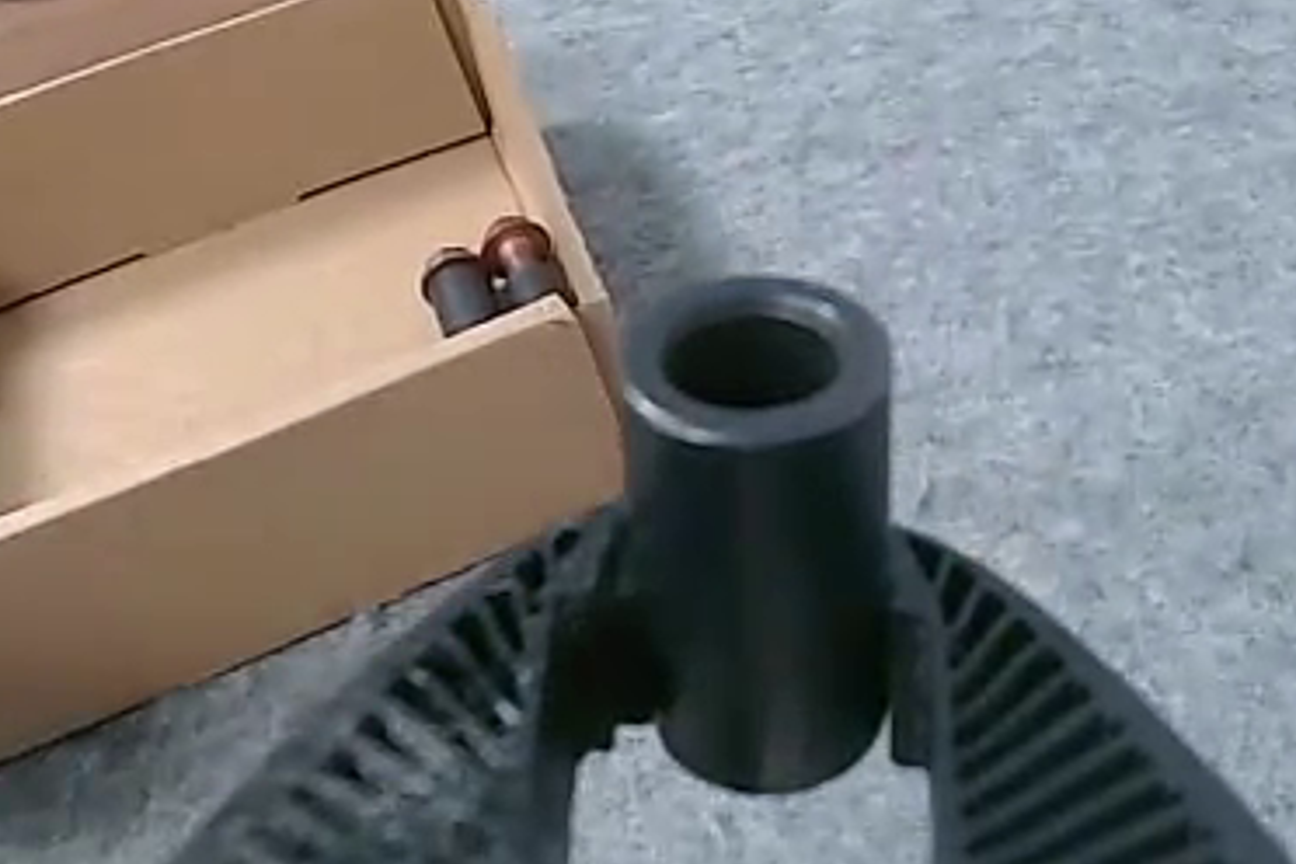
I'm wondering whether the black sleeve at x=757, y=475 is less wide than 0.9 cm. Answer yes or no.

no

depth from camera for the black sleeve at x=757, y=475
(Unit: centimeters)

It's roughly 11.1 cm from the lens.

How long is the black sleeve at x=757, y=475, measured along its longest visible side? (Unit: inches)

Around 1.6 in long.

